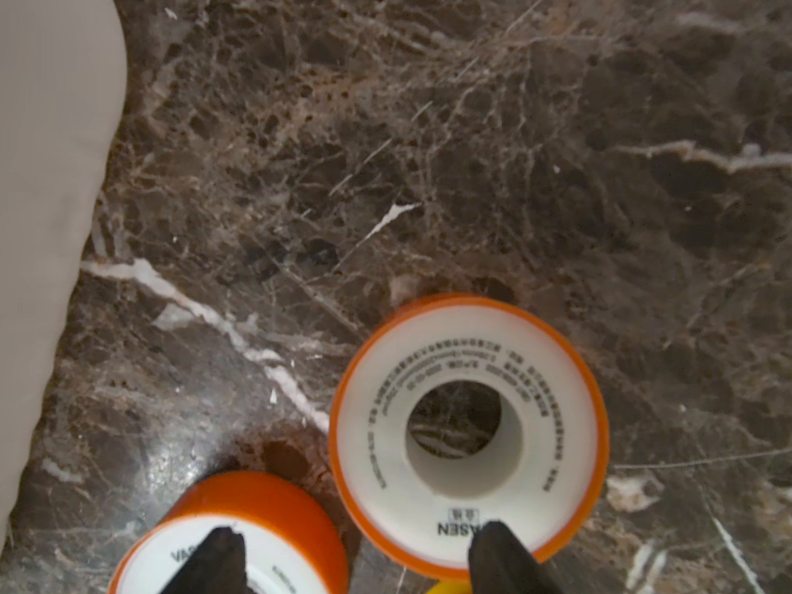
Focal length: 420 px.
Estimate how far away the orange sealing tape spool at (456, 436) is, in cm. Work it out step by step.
True span: about 7.3 cm
Edge pixels: (333, 468), (602, 399)
Span in the image = sqrt((602 - 333)^2 + (468 - 399)^2) = 278 px
Distance from the camera = focal length * true span / span in the image = 420 * 7.3 / 278 = 11.0 cm
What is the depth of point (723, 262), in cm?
12.4
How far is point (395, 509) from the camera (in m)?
0.12
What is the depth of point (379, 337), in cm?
11.2
